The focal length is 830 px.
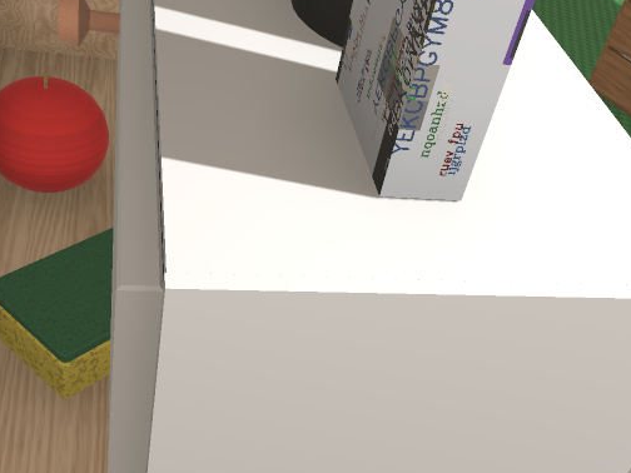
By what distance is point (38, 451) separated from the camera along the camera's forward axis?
402 millimetres

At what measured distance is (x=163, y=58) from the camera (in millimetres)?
302

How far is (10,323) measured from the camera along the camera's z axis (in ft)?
1.411

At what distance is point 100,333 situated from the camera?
1.379 feet

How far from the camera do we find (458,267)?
241 millimetres

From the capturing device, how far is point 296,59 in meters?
0.321

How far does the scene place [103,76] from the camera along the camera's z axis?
671 millimetres

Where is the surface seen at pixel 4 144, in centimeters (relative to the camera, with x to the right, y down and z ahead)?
(-18.2, -5.4, 50.7)

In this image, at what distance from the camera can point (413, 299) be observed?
0.229 meters

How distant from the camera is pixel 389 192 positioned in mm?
259
